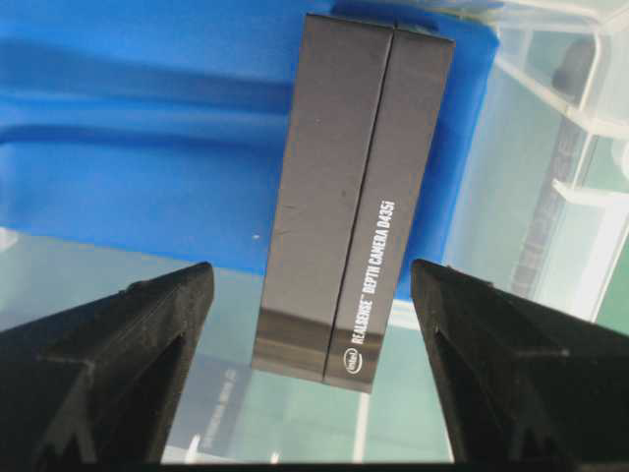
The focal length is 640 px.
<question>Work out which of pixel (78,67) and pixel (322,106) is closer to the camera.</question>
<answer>pixel (322,106)</answer>
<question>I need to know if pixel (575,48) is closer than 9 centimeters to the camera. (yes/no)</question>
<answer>no</answer>
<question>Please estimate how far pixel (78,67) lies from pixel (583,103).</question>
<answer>24.0 centimeters</answer>
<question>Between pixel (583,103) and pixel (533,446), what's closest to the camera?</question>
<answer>pixel (533,446)</answer>
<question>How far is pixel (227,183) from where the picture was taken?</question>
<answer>33.6 centimeters</answer>
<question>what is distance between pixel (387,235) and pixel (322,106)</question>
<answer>5.5 centimeters</answer>
